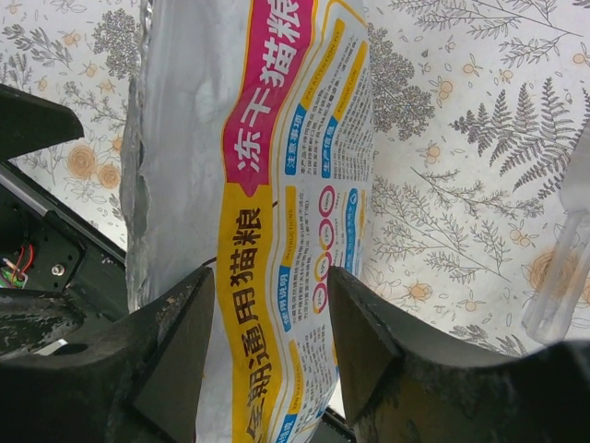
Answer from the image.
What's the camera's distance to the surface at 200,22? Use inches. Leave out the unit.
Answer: 5.2
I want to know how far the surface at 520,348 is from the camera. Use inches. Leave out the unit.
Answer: 14.9
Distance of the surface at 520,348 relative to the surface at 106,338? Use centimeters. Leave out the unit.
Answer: 39.9
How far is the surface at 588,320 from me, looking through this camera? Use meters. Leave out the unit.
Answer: 0.368
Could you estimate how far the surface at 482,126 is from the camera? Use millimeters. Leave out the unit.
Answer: 376
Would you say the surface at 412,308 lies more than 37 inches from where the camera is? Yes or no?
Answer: No
